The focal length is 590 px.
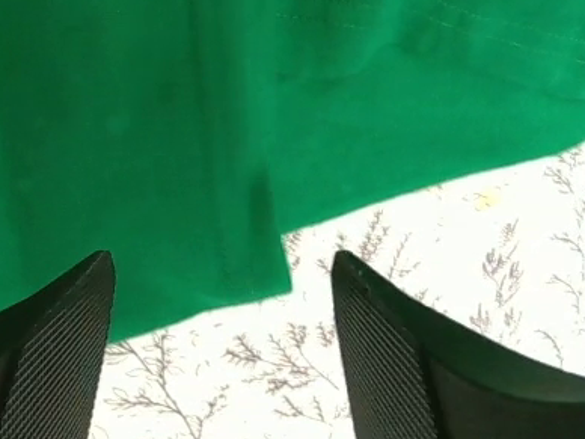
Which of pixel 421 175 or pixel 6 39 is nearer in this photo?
pixel 6 39

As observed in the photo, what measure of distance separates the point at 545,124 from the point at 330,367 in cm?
12.7

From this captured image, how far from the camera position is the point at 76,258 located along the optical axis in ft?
0.53

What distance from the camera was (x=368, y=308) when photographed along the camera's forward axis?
0.11 metres

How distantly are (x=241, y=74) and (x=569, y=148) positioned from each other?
14.4 cm

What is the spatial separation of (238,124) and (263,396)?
124 mm

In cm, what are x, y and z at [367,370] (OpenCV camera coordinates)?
(1.4, 2.8, 11.6)

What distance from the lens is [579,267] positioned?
0.30 meters

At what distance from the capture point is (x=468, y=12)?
0.19 metres

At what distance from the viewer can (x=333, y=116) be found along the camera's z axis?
0.636 ft

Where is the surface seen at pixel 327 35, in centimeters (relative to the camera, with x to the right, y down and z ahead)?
(1.0, -5.5, 17.5)

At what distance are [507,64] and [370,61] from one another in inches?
2.00

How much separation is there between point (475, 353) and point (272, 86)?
0.11 meters

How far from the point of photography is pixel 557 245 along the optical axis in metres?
0.29

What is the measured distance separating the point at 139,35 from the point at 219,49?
2.2cm

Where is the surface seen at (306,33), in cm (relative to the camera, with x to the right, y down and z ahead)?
(0.4, -5.4, 17.2)

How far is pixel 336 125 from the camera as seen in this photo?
7.71 inches

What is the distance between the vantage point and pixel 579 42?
20.5 cm

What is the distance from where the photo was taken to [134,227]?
0.551 feet

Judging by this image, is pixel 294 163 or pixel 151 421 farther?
pixel 151 421

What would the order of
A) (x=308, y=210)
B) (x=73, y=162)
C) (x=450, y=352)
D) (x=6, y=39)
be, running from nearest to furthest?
(x=450, y=352) → (x=6, y=39) → (x=73, y=162) → (x=308, y=210)

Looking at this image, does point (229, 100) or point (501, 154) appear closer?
point (229, 100)

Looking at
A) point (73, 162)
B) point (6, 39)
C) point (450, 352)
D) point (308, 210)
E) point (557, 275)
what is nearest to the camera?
point (450, 352)
